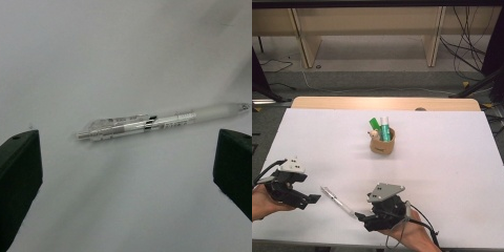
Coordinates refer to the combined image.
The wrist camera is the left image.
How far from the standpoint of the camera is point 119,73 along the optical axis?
20.1cm

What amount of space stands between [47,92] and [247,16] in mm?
213

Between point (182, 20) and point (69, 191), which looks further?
point (182, 20)

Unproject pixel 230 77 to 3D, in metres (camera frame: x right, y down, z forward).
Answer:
(0.095, -0.044, 0.214)

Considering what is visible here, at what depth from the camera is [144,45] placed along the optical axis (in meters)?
0.214

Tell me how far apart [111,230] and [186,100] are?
0.398 feet

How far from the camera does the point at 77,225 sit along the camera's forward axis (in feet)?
0.519

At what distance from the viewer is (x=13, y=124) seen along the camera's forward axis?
17.5cm

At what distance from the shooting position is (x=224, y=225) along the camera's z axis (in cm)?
17.2

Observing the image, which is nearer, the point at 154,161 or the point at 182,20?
the point at 154,161

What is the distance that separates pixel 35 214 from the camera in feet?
0.513

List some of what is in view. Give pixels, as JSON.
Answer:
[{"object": "clear pen", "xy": [163, 121]}]

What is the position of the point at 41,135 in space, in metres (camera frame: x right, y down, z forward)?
(-0.067, 0.008, 0.175)

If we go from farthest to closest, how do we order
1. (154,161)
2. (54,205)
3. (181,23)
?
1. (181,23)
2. (154,161)
3. (54,205)

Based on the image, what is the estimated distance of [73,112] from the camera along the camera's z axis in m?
0.184

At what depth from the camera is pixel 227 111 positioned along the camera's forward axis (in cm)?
19.4

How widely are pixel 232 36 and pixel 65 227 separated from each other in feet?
0.748

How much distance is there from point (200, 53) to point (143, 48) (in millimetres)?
54
